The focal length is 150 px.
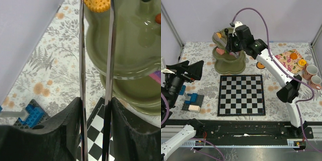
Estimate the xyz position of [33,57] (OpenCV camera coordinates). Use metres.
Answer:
(-0.186, -0.091, 0.609)

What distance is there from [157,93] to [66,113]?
223 mm

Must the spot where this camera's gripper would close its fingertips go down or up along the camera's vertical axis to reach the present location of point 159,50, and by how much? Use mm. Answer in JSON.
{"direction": "up", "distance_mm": 59}

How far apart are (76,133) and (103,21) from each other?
17.4 cm

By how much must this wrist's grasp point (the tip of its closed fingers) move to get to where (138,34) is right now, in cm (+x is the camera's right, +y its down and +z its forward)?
(6.4, -8.4, 4.5)

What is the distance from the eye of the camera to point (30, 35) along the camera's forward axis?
0.627 meters

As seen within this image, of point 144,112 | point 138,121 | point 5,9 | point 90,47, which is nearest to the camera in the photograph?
point 138,121

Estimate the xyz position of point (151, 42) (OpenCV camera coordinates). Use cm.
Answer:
(9.4, -5.0, 18.2)

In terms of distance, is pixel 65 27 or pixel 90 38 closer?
pixel 90 38

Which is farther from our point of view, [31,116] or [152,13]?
[31,116]

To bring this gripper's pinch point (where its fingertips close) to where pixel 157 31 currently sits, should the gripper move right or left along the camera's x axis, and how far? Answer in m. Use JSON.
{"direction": "right", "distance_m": 0.086}

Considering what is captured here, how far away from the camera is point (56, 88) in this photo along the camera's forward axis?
20.85 inches

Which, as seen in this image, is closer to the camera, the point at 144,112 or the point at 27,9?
the point at 144,112

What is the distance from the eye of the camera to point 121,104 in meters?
0.115

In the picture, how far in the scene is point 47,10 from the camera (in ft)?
2.060

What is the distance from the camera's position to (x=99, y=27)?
0.704 ft

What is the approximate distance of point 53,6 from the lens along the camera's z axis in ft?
2.098

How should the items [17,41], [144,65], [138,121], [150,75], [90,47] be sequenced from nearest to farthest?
1. [138,121]
2. [144,65]
3. [90,47]
4. [150,75]
5. [17,41]

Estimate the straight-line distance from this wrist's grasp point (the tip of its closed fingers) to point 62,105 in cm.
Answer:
37.0

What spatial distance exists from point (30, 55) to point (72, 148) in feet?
1.919

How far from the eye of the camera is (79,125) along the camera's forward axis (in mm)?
118

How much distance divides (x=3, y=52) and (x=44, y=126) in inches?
23.11

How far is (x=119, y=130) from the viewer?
8.4 cm

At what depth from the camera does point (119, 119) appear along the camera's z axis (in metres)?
0.088

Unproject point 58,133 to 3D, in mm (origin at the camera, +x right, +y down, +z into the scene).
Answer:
(-9, 22, 62)

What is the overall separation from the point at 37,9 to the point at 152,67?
563mm

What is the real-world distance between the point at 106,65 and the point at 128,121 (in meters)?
0.120
